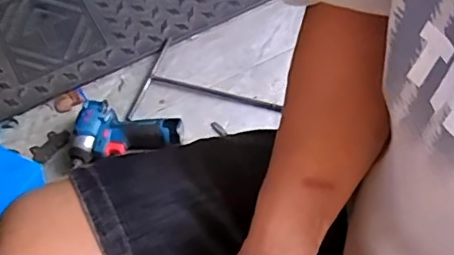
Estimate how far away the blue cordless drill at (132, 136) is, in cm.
93.4
